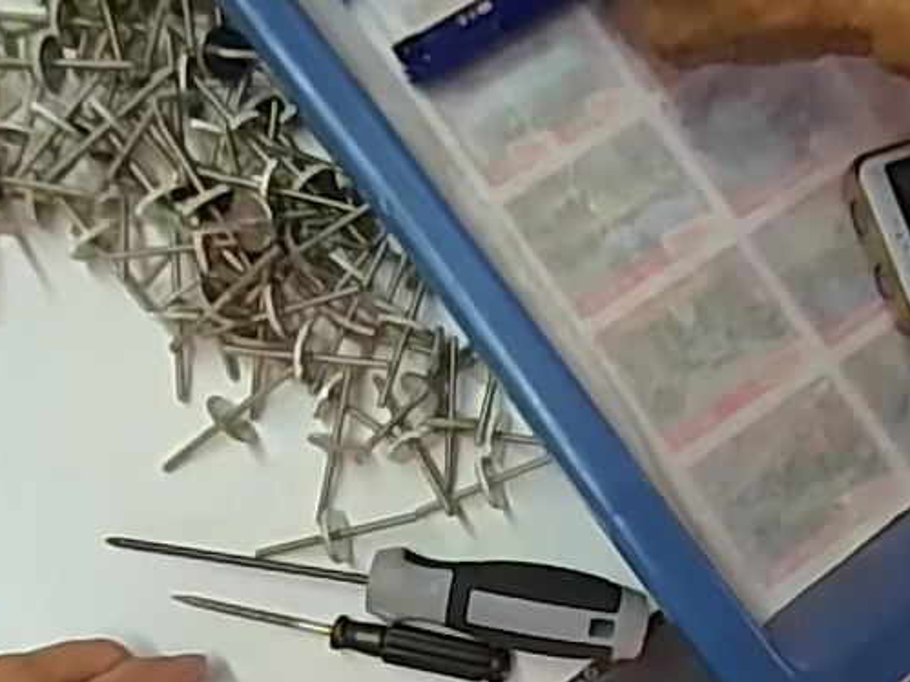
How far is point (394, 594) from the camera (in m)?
0.282
